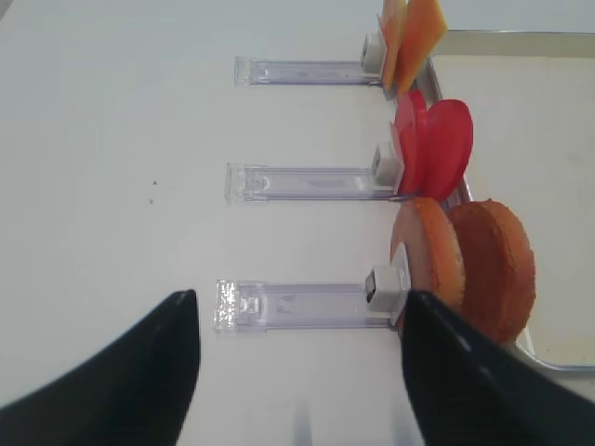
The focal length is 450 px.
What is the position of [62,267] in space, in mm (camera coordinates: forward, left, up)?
(344, 177, -49)

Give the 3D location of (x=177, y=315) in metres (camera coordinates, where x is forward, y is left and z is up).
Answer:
(0.100, 0.027, -0.025)

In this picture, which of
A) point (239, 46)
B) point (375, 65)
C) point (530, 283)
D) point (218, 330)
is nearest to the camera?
point (530, 283)

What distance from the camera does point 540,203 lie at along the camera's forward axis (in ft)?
1.29

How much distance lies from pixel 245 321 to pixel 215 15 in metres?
0.38

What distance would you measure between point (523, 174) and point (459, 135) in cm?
12.0

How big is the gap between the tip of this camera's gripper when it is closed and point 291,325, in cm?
21.0

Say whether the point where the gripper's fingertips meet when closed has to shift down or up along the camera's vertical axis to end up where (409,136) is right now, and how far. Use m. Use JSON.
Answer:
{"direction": "up", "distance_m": 0.079}

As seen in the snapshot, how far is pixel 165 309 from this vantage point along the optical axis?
10.3 centimetres

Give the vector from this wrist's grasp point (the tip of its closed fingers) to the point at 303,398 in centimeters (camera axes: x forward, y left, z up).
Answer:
(17.3, -0.2, -9.8)

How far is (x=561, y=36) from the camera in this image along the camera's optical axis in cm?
50.0

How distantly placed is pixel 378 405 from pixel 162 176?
25.2cm

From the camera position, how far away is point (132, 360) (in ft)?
0.27

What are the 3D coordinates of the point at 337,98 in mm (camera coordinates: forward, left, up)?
(463, -40, 105)

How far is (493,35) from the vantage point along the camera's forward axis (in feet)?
1.65

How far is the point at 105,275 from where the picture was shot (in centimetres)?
34.1

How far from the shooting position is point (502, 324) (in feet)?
0.83

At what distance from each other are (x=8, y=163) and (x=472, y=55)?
0.48 m

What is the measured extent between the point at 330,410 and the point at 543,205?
0.818ft

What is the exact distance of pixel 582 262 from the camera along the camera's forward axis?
0.36 m

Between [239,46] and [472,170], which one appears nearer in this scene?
[472,170]

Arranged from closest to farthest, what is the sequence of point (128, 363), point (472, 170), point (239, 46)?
point (128, 363)
point (472, 170)
point (239, 46)

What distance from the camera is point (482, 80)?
1.591ft

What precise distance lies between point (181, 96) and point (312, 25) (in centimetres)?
18.4

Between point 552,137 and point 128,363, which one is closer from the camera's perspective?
point 128,363

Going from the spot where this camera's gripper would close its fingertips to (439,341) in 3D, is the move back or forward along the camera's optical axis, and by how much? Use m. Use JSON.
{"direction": "back", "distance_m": 0.028}

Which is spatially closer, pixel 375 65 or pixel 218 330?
pixel 218 330
